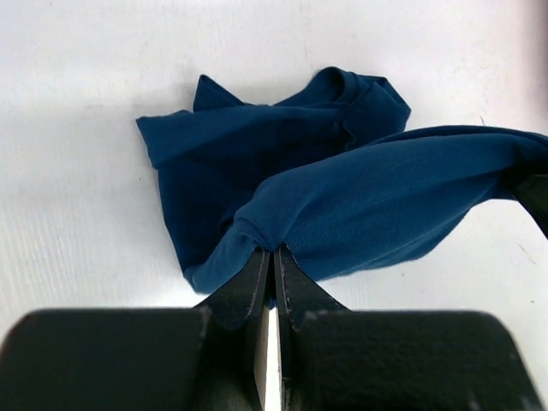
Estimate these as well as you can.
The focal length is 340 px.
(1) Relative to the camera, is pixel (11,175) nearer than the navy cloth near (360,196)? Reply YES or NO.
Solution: NO
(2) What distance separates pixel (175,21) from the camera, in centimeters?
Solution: 26.9
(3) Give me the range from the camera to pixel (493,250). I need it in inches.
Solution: 15.3
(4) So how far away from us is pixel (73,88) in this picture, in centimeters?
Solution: 24.7
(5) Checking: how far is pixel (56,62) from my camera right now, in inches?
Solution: 9.6
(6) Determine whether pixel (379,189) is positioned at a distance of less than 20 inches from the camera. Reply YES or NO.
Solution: YES
